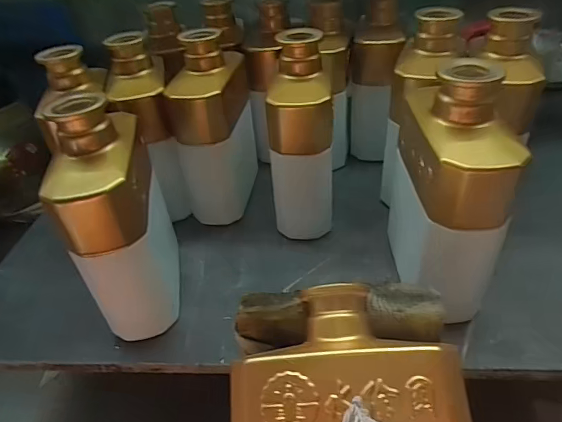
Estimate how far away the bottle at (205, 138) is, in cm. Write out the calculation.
Edges: (198, 28), (224, 225)
Actual size: about 18.5 cm
Apparent size = sqrt((224 - 198)^2 + (225 - 28)^2) = 199 px
Focal length: about 420 px
Distance = focal length * actual size / apparent size = 420 * 18.5 / 199 = 39.0 cm
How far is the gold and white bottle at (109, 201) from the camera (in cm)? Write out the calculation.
Edges: (68, 95), (148, 339)
Actual size: about 18.4 cm
Apparent size = sqrt((148 - 68)^2 + (339 - 95)^2) = 257 px
Distance = focal length * actual size / apparent size = 420 * 18.4 / 257 = 30.1 cm
